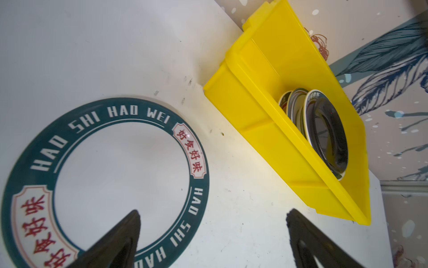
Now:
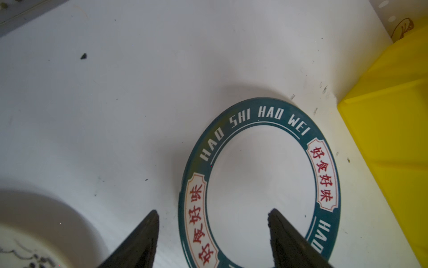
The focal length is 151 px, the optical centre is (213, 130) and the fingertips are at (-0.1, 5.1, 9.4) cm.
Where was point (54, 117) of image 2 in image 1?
out of view
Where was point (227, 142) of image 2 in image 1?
[76, 147]
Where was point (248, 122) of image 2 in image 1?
[100, 124]
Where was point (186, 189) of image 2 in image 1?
[12, 204]
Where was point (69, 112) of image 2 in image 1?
out of view
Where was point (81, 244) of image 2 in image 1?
out of view
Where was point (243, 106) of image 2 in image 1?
[85, 110]
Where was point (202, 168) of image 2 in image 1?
[39, 179]
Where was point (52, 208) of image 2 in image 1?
out of view
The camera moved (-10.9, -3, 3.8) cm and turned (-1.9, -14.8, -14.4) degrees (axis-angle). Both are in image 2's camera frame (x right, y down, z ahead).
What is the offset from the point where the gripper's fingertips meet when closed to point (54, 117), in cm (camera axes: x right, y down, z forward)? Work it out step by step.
Same point in image 1: out of view, so can't triangulate
Depth by eye ≈ 10.9 cm
Right of the camera = (x - centre x) * depth / focal length = (54 - 213) * 10.9 / 151 = -11.5 cm
Down from the camera = (y - centre y) * depth / focal length = (117 - 130) * 10.9 / 151 = -0.9 cm
Offset = (right, down, depth) - fingertips = (-11.5, -0.9, 10.9) - (-0.1, 5.1, 9.4) = (-11.4, -6.0, 1.5) cm
If I closed now, would that point be between the fingertips? no
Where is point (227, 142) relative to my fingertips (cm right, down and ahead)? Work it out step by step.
Same point in image 1: (76, 147)
Lens distortion: small
Without the rotation = (76, 147) rotated by (1.9, 14.8, 14.4) degrees = (135, 115)
Disparity in x = 135 - 227 = -92 px
Pixels from centre = 135 - 213 = -78 px
Depth = (focal length * move right - pixels from centre * move ahead) / disparity = (151 * (-10.9) - (-78) * 3.8) / (-92) = (-1645.9 - (-296.4)) / (-92) = -1349.5 / (-92) = 14.7 cm
Right of the camera = (x - centre x) * depth / focal length = (227 - 213) * 14.7 / 151 = 1.4 cm
Down from the camera = (y - centre y) * depth / focal length = (142 - 130) * 14.7 / 151 = 1.2 cm
Offset = (right, down, depth) - fingertips = (1.4, 1.2, 14.7) - (-0.1, 5.1, 9.4) = (1.5, -3.9, 5.3) cm
If I closed now, would that point be between the fingertips? no
